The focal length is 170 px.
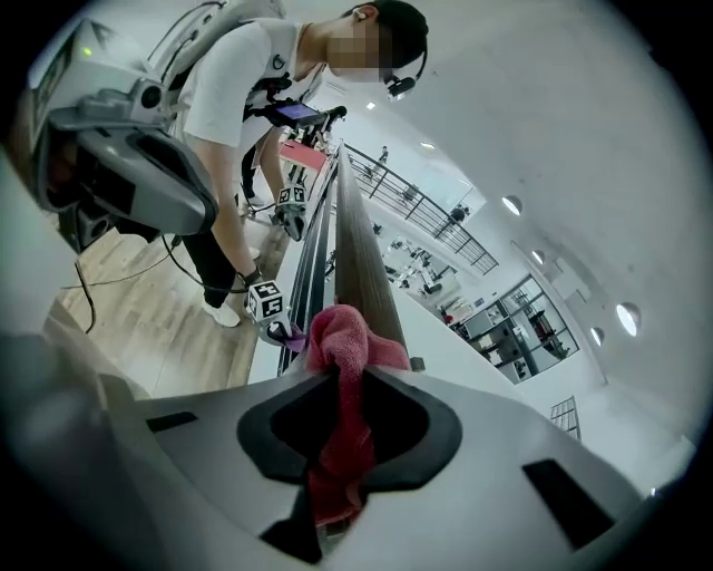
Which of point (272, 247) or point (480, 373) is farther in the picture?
point (272, 247)

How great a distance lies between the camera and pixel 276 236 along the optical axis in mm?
1804

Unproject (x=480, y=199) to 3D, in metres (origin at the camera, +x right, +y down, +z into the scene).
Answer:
(4.312, -2.860, 4.600)

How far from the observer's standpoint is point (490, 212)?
4598 mm

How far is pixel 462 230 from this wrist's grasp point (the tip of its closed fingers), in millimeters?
6512

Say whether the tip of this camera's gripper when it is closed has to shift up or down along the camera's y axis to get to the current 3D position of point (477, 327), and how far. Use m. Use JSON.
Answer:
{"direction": "down", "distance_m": 1.993}

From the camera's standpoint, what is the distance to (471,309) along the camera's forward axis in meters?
6.96

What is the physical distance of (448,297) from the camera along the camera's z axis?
26.871 feet

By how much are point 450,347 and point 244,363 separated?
6.095 feet

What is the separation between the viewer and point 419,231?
492.4 cm

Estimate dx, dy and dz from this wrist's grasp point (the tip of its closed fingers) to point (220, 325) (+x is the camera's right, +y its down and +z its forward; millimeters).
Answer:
(-919, 237, 874)

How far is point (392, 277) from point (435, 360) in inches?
205.21

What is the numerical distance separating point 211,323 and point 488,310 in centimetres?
913.4

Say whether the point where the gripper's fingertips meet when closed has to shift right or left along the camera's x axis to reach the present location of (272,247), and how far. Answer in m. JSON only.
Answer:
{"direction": "left", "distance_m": 0.858}

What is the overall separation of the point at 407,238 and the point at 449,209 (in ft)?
8.27

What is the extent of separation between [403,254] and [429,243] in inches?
54.48

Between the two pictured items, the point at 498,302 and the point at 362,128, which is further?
the point at 498,302

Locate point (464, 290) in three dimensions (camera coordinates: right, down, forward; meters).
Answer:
(5.500, 0.356, 7.565)

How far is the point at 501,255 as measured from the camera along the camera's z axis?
237.44 inches

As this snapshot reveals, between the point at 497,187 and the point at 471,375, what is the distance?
5478 millimetres

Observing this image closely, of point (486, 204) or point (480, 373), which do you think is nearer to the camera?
point (480, 373)

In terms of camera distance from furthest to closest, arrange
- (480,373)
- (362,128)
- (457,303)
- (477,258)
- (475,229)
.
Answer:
(457,303) > (477,258) > (475,229) > (362,128) > (480,373)

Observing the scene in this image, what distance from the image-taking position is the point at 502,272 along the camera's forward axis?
608.9cm

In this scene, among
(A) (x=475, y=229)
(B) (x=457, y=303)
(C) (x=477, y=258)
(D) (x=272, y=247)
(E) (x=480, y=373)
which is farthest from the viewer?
(B) (x=457, y=303)

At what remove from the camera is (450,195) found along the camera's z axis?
225.32 inches

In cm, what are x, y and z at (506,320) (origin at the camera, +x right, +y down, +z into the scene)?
(652.8, 159.3, 570.2)

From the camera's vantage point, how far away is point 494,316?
6.25 metres
